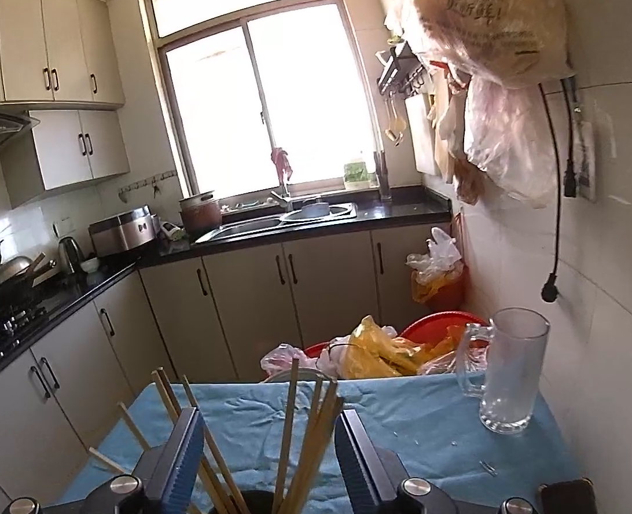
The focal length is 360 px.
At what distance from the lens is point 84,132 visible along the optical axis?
1.55 m

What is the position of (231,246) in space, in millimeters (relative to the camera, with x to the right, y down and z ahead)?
(-357, -47, 1483)

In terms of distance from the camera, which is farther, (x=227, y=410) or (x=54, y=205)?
(x=54, y=205)

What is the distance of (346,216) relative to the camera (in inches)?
59.39

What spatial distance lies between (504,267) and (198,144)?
5.939 ft

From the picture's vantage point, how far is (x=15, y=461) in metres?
0.65

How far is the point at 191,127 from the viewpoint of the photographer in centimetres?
198.4

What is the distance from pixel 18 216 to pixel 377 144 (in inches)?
74.07

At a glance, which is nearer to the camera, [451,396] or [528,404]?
[528,404]

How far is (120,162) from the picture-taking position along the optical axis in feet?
6.14

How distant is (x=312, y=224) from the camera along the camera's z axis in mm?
1475

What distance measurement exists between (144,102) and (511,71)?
80.03 inches

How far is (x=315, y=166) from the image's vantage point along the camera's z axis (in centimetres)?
198.7

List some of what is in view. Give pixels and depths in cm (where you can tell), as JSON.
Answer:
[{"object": "blue cloth", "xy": [419, 446], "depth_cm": 39.7}, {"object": "empty glass mug", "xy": [509, 377]}]

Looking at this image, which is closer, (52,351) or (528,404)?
(528,404)

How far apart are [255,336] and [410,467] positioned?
4.305 ft

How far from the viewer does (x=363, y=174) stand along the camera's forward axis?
6.271 feet

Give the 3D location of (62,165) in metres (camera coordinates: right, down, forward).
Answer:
(-1.191, -0.515, 1.375)
